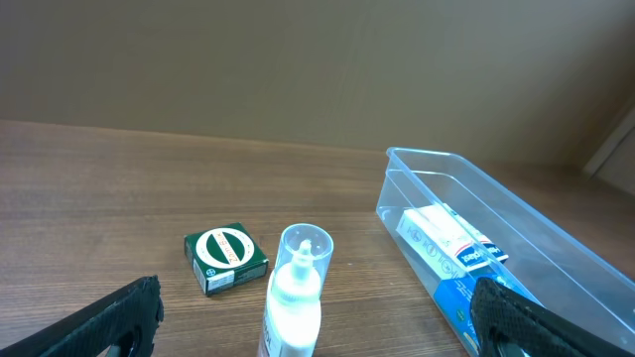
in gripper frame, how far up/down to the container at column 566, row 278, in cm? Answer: down by 15.8
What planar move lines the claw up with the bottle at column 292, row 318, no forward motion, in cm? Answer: left by 1.3, then down by 7.7
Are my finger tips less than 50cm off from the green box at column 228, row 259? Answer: yes
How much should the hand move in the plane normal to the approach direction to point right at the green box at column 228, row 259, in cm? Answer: left by 8.5, then down by 13.4
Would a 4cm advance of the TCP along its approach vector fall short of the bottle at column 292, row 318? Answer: yes
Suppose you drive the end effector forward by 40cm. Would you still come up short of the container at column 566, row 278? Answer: no
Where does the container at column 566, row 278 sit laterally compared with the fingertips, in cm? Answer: right by 25.0
